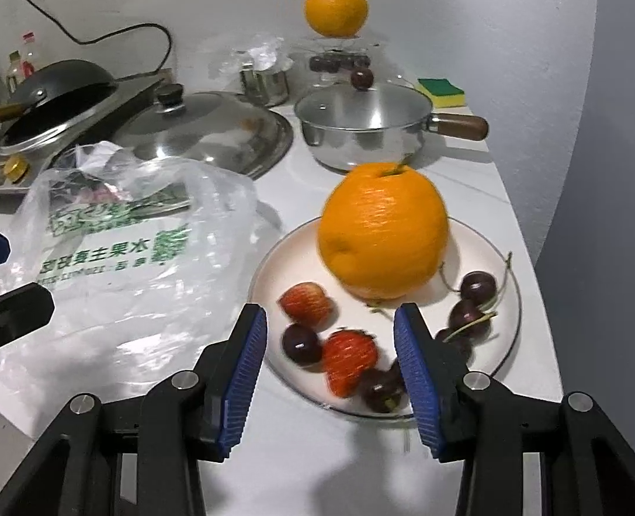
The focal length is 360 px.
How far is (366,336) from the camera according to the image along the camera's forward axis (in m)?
0.21

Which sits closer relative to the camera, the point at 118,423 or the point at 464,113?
the point at 118,423

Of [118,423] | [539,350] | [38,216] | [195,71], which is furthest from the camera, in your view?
[195,71]

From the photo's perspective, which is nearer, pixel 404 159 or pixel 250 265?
pixel 250 265

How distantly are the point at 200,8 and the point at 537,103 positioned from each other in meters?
0.71

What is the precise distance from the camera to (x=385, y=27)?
54.4 centimetres

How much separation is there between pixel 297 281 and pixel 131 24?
745 millimetres

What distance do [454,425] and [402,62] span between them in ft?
2.17

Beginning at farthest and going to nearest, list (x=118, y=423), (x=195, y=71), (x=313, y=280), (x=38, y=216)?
1. (x=195, y=71)
2. (x=38, y=216)
3. (x=313, y=280)
4. (x=118, y=423)

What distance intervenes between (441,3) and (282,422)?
658 millimetres

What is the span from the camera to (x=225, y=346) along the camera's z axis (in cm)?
9.7

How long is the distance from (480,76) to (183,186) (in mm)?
566

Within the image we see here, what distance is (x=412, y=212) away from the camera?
0.21 metres

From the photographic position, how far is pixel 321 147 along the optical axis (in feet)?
1.28

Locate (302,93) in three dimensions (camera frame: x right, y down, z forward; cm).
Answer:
(-2.9, -30.9, 62.7)

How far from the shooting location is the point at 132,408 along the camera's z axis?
0.07 metres

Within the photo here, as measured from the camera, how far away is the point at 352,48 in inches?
18.42

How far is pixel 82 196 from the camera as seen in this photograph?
37.4cm

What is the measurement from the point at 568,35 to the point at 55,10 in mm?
1200

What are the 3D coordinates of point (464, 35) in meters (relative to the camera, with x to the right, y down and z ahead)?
(0.266, -0.396, 0.520)

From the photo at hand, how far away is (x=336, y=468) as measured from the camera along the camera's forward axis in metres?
0.19

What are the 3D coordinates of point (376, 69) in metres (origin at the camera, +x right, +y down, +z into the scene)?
(0.089, -0.284, 0.485)

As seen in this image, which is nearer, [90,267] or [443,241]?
[443,241]
